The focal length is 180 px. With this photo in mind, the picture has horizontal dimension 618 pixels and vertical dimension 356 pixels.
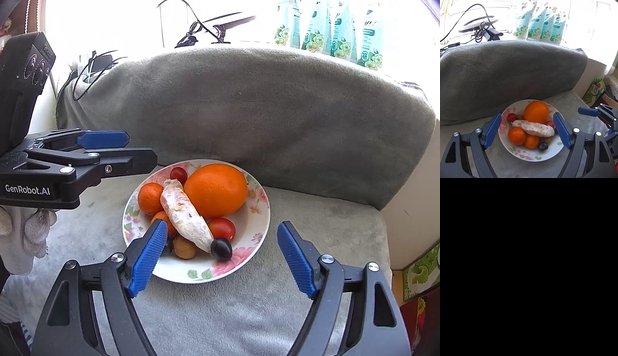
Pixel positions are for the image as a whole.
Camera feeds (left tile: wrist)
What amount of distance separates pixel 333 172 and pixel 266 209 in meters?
0.107

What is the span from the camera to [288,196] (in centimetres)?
24.5

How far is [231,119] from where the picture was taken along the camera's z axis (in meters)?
0.210

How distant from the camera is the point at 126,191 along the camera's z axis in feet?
0.882

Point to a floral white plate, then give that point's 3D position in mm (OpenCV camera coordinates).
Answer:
(256, 224), at (41, 51, 189)

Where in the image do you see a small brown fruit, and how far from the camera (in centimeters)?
(184, 247), 16.9 centimeters

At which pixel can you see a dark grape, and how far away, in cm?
(220, 248), 15.8 cm

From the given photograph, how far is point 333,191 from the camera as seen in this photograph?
0.222 meters

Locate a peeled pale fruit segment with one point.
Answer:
[188, 215]

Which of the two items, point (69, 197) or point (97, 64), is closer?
point (69, 197)

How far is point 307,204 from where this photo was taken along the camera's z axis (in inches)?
9.02

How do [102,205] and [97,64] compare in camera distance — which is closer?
[102,205]

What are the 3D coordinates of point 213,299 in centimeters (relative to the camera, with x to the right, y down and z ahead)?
(-0.6, 12.4, 14.9)

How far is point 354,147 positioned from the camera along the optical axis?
165 millimetres

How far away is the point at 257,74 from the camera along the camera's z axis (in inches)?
6.31

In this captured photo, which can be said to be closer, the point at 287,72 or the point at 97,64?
the point at 287,72

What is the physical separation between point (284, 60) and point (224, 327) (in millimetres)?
271

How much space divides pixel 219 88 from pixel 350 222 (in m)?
0.248

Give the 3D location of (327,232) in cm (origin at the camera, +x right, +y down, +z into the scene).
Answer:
(13.9, 7.1, 19.1)

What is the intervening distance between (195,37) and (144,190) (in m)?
0.216

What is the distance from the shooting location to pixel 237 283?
0.162 meters
